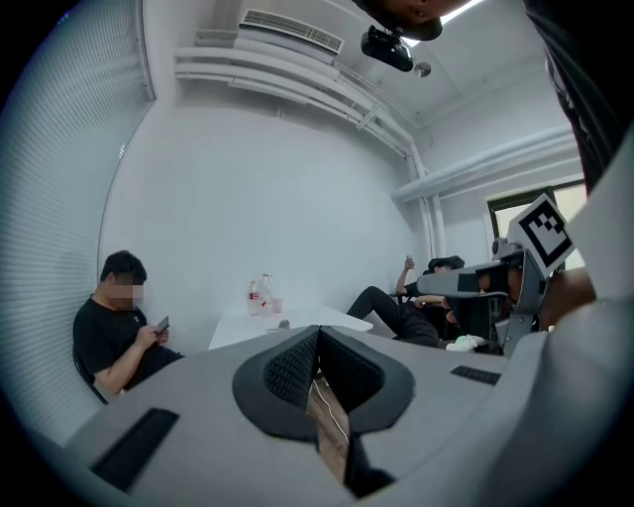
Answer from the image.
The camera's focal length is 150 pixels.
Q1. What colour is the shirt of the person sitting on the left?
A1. Black

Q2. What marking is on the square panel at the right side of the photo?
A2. It has a black-and-white blocky pattern, like a square marker code.

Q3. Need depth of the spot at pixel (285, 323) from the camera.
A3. 29.7 inches

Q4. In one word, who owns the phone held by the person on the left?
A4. Unknown; the photo can't show who owns it.

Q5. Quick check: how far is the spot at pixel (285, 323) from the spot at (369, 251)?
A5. 49.2 inches

